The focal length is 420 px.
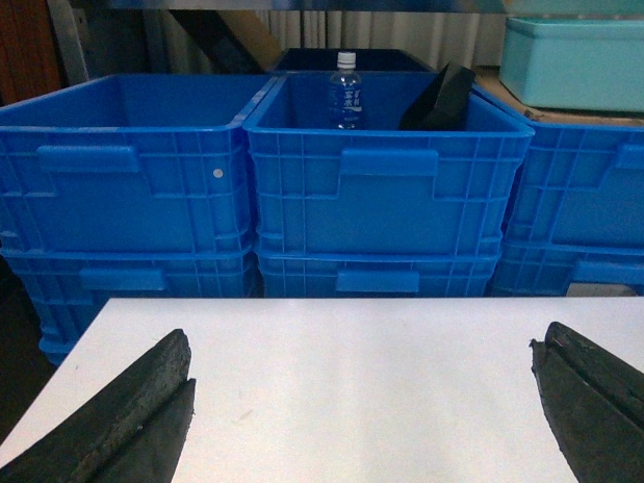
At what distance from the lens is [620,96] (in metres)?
0.532

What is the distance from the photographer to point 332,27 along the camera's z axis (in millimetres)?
1879

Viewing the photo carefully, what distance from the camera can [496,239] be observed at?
51.1cm

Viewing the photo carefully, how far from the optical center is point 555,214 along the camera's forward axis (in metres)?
0.531

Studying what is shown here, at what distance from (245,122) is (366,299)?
25.8cm

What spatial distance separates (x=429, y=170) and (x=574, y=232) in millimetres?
243

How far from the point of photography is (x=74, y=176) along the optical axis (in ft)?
1.544

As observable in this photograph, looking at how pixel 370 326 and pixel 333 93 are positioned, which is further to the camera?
pixel 333 93

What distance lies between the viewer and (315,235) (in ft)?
1.688

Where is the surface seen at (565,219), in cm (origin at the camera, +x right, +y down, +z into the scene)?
(31.4, -2.9, 53.3)

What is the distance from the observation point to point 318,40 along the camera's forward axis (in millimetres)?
1879

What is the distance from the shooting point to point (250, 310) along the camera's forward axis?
0.513m

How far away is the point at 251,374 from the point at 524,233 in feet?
1.277

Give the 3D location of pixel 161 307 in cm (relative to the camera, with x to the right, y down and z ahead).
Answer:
(-19.7, 8.2, 51.8)

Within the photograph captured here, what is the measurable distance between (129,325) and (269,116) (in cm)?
31.8

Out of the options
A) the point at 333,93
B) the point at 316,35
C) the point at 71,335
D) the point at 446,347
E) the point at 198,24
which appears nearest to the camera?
the point at 446,347

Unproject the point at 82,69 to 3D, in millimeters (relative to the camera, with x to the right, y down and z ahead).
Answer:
(-419, -302, 746)

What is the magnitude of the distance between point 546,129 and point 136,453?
52.9 centimetres

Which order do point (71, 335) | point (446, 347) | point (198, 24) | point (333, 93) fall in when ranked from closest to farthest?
point (446, 347) → point (71, 335) → point (333, 93) → point (198, 24)

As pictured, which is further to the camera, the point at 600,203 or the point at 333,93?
the point at 333,93

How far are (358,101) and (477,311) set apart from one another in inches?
17.09

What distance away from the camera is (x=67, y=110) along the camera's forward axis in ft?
2.108
